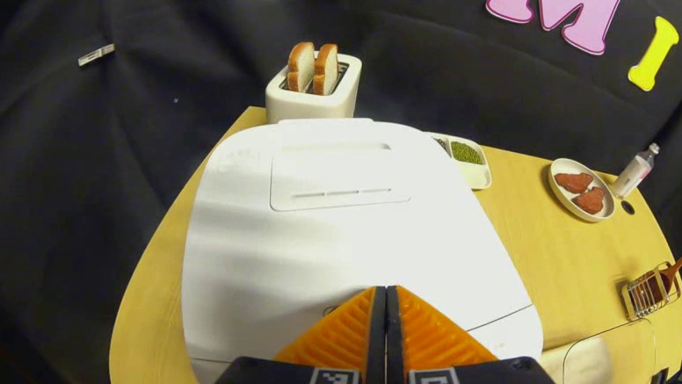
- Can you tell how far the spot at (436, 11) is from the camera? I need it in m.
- 0.418 meters
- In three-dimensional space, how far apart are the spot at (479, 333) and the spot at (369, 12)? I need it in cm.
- 58.3 centimeters
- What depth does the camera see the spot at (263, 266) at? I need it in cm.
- 18.1 centimeters
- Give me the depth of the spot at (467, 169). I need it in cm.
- 49.4 centimeters
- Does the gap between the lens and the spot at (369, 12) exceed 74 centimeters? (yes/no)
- no
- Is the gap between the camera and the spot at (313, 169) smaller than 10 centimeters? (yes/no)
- no
